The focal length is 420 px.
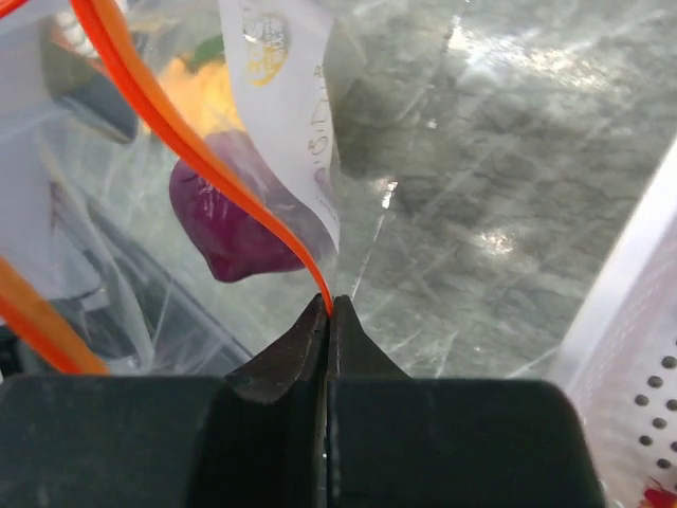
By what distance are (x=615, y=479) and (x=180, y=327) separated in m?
0.415

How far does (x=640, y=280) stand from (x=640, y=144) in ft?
0.312

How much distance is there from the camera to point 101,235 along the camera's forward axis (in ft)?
1.756

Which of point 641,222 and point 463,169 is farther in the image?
point 463,169

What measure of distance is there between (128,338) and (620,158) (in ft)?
1.618

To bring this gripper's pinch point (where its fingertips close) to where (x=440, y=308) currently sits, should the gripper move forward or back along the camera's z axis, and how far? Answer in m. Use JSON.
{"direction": "forward", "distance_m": 0.113}

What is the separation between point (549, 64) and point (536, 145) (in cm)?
3.8

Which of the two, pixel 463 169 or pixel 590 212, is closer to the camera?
pixel 590 212

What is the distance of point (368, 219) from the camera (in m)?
0.282

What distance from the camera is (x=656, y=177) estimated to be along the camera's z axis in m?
0.113

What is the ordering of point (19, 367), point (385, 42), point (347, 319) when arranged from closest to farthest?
point (347, 319)
point (385, 42)
point (19, 367)

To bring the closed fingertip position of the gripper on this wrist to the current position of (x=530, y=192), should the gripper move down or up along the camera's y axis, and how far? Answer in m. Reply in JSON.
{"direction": "up", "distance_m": 0.050}

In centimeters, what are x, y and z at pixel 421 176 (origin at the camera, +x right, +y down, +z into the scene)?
(4.5, -4.6, 25.2)

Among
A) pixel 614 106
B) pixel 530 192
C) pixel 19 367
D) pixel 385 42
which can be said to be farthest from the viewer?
pixel 19 367

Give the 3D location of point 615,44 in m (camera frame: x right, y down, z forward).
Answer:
(0.119, -0.092, 0.182)

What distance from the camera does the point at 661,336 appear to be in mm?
188

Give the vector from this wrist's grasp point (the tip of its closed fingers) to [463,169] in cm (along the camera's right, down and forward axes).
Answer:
(7.2, -6.5, 8.6)

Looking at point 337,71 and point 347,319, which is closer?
point 347,319

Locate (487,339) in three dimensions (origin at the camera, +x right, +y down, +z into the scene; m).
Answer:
(0.084, 0.052, 0.247)

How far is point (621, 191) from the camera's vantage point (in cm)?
19.2

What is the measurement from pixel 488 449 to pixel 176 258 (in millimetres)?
460

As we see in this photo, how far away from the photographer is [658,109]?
0.178 meters

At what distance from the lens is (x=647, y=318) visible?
186mm

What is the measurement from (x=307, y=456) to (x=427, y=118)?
0.217 m

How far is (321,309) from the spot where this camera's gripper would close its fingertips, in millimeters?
25

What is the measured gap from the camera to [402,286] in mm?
277

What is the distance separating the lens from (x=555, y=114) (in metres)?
0.202
